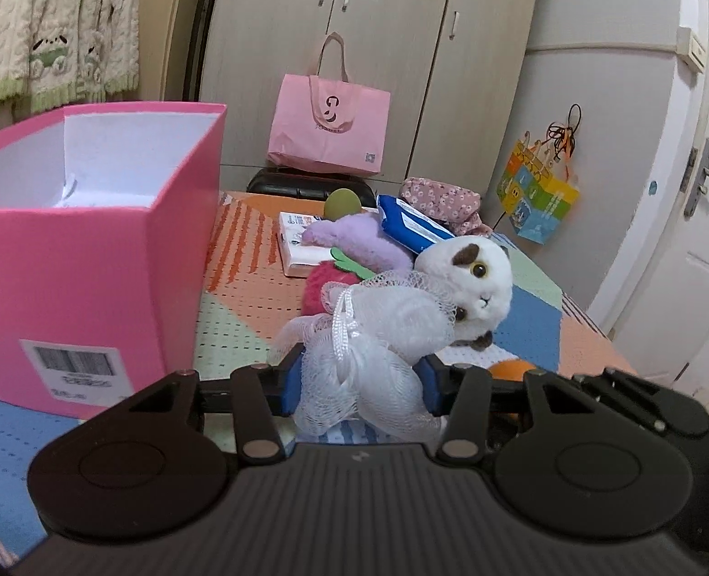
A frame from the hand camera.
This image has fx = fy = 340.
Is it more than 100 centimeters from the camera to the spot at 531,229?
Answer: no
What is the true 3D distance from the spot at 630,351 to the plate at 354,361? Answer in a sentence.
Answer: I can't answer that: there isn't a plate in the photo.
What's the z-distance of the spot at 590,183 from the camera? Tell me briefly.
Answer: Depth: 70.1 centimeters.
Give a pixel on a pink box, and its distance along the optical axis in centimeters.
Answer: 104,264, 7.9 centimeters
